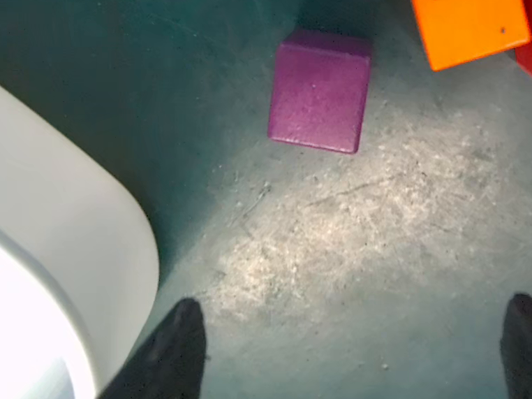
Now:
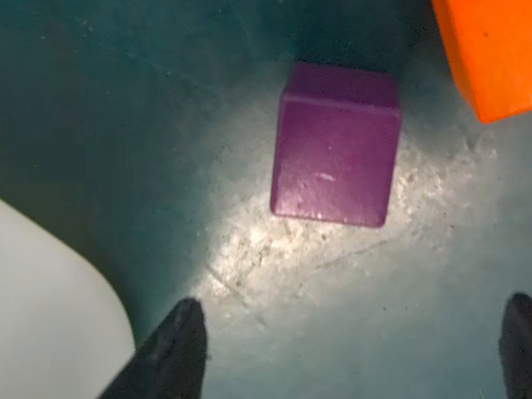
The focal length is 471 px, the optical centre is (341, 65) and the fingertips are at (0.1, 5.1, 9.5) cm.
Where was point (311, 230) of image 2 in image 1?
[306, 173]
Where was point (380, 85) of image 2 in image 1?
[358, 42]
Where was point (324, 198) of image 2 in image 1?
[309, 127]
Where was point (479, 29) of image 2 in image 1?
out of view
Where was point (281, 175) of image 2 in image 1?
[276, 107]
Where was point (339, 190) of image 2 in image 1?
[321, 120]
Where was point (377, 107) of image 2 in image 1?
[351, 55]
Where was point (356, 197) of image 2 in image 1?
[334, 126]
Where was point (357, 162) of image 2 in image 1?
[336, 98]
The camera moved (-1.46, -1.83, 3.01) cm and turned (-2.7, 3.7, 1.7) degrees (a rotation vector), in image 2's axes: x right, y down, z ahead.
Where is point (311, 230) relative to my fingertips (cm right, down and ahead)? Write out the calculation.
In image 1: (306, 173)
Lens distortion: small
With the camera's turn undone = (306, 173) rotated by (2.7, -3.7, -1.7) degrees = (279, 152)
Shift in y = 152 − 230 = -78 px
Pixels from centre = 152 − 65 = 87 px
Depth = (focal length × move down − pixels from centre × move ahead) / shift = (471 × (-1.83) − 87 × 3.01) / (-78) = (-861.93 − 261.87) / (-78) = -1123.8 / (-78) = 14.4 cm
Right of the camera ≈ -0.9 cm
Down from the camera ≈ 4.7 cm
Offset = (right, down, depth) − fingertips = (-0.9, 4.7, 14.4) − (0.1, 5.1, 9.5) = (-1.0, -0.4, 4.9) cm
Would closing now pinch that exact spot? no
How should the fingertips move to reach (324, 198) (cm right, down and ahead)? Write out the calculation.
In image 1: (309, 127)
Lens distortion: small
With the camera's turn undone = (309, 127) rotated by (2.7, -3.7, -1.7) degrees = (280, 106)
Shift in y = 106 − 198 = -92 px
Pixels from centre = 106 − 65 = 41 px
Depth = (focal length × move down − pixels from centre × move ahead) / shift = (471 × (-1.83) − 41 × 3.01) / (-92) = (-861.93 − 123.41) / (-92) = -985.34 / (-92) = 10.7 cm
Right of the camera ≈ -0.4 cm
Down from the camera ≈ 2.8 cm
Offset = (right, down, depth) − fingertips = (-0.4, 2.8, 10.7) − (0.1, 5.1, 9.5) = (-0.5, -2.3, 1.2) cm
Would closing now pinch that exact spot? no
